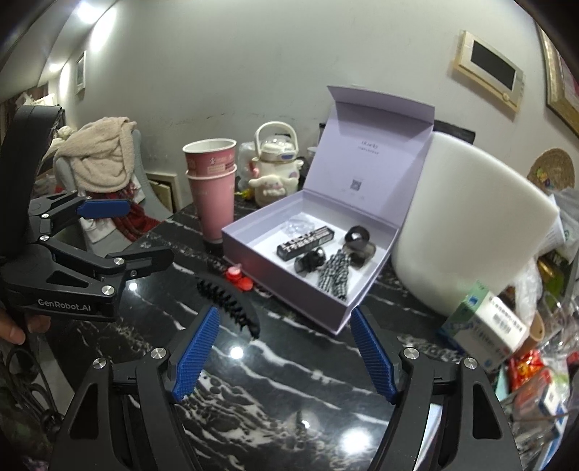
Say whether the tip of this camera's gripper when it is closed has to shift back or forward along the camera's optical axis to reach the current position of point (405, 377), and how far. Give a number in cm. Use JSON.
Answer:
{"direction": "back", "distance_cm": 6.4}

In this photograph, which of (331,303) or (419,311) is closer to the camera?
(331,303)

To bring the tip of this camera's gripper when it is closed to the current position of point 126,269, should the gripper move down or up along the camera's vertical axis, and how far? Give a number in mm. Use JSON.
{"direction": "up", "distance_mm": 24}

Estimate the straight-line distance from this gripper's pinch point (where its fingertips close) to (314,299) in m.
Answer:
0.141

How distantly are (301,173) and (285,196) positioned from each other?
78mm

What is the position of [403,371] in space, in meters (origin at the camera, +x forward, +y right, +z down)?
(0.067, 0.045, 0.048)

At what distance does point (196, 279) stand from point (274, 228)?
0.186 metres

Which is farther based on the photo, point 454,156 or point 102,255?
point 102,255

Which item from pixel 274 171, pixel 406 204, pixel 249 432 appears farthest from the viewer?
pixel 274 171

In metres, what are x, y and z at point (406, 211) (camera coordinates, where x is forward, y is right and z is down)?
(0.359, 0.220, -0.066)

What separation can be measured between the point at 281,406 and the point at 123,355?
0.676 ft

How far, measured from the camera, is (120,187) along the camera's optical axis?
729mm

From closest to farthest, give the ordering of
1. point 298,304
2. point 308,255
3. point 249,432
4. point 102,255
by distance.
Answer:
1. point 249,432
2. point 298,304
3. point 308,255
4. point 102,255

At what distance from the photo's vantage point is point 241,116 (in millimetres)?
666

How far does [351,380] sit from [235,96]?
831mm

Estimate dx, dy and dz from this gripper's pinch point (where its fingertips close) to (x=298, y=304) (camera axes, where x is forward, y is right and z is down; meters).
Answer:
(0.161, 0.017, 0.039)

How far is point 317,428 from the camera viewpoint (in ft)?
0.560

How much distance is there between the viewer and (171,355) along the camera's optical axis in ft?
0.242

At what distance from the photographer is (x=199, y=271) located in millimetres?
343

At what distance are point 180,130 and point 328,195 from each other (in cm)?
76.3

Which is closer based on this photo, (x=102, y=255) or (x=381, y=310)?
(x=381, y=310)

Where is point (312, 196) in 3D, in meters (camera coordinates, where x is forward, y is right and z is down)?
(0.465, 0.059, -0.109)

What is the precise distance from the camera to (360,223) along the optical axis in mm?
420

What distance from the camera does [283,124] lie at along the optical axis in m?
0.435

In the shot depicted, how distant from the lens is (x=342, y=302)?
237 mm

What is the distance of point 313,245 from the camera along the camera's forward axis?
0.394 metres

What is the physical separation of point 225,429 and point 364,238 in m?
0.354
